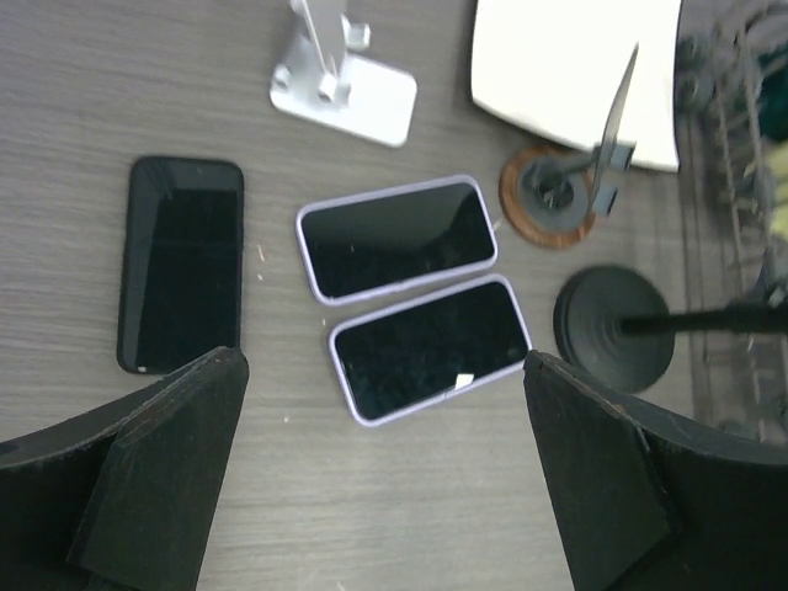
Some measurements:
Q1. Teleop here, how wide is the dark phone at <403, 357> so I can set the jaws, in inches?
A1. 2.9 in

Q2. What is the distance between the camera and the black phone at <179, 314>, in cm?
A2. 31.8 cm

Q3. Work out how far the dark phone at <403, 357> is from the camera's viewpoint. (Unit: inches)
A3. 13.8 in

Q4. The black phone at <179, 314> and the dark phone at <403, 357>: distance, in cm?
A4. 15.5 cm

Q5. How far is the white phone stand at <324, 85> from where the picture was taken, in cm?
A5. 33.9 cm

